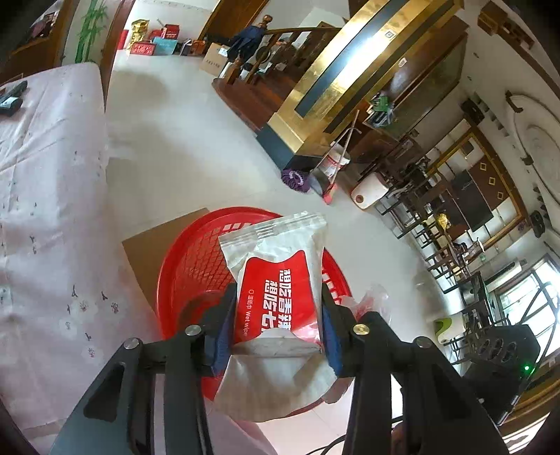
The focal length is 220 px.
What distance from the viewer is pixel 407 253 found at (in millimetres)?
2569

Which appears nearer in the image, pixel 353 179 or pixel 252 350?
pixel 252 350

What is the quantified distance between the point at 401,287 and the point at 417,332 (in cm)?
54.9

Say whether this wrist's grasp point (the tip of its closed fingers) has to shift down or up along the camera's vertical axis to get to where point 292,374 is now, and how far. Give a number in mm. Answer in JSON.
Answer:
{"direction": "down", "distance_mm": 27}

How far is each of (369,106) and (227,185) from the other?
143.7 cm

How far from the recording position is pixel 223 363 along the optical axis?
0.225ft

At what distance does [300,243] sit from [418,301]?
8.935ft

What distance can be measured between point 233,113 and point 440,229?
3.871 meters

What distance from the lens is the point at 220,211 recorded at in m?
0.201

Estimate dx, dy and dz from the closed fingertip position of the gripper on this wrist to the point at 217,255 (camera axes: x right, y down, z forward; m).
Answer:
(-0.061, -0.012, 0.077)

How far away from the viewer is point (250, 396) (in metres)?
0.071

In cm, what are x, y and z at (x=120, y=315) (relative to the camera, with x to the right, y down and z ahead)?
(-12.0, 6.3, 12.1)

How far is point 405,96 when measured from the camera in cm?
195.7

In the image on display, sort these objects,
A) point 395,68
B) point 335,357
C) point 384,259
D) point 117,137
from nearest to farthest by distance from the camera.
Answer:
1. point 335,357
2. point 117,137
3. point 395,68
4. point 384,259

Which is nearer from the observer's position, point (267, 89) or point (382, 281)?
point (382, 281)

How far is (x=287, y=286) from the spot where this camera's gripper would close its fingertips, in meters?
0.034

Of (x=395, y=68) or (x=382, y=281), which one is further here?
(x=382, y=281)

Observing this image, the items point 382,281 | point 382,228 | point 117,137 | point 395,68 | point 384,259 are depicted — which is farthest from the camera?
point 382,228

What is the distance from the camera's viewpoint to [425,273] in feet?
8.650

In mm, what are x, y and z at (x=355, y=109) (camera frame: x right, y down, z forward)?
(653, -1054, 1537)

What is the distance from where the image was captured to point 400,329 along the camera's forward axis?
1628 millimetres

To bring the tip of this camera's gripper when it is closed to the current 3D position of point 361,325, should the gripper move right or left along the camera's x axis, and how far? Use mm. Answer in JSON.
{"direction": "right", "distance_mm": 34}

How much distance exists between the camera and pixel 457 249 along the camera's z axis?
3290 millimetres

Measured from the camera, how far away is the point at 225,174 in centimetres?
147.1

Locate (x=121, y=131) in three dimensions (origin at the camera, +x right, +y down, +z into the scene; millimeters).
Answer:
(-1162, -747, 1142)

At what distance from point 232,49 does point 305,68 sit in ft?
3.707

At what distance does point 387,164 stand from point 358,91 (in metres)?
1.629
